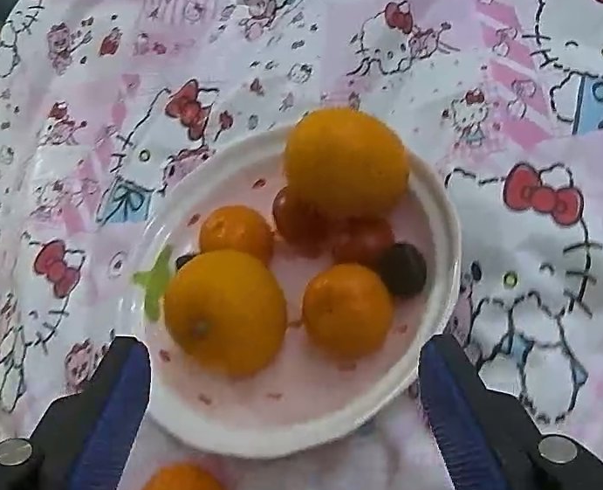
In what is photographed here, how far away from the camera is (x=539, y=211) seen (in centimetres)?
23.9

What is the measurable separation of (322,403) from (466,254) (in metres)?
0.100

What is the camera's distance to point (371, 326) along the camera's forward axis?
244mm

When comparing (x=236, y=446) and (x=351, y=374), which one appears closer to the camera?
(x=236, y=446)

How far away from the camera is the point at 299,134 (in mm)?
267

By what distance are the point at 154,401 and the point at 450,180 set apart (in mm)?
194

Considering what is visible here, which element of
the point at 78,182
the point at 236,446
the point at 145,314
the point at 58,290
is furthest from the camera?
the point at 78,182

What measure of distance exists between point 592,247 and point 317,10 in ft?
0.882

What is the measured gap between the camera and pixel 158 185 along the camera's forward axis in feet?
1.224

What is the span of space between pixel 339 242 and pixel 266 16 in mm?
257

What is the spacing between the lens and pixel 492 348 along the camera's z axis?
8.84 inches

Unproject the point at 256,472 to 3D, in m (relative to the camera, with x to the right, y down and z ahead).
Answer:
(-0.021, 0.113, 0.251)

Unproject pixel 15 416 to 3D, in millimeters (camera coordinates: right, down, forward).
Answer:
(-189, 117, 311)

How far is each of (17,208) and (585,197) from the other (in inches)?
16.56

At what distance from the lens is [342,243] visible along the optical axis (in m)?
0.278

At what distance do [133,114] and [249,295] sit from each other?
25.0cm

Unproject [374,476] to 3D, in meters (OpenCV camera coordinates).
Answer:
(0.033, 0.102, 0.222)

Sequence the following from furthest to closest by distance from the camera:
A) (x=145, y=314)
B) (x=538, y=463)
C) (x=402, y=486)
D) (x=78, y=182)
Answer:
(x=78, y=182) → (x=145, y=314) → (x=402, y=486) → (x=538, y=463)

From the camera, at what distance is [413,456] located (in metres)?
0.215

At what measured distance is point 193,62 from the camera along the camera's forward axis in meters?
0.434

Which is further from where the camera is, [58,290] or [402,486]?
[58,290]

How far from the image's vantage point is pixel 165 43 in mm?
466

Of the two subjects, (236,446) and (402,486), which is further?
(236,446)
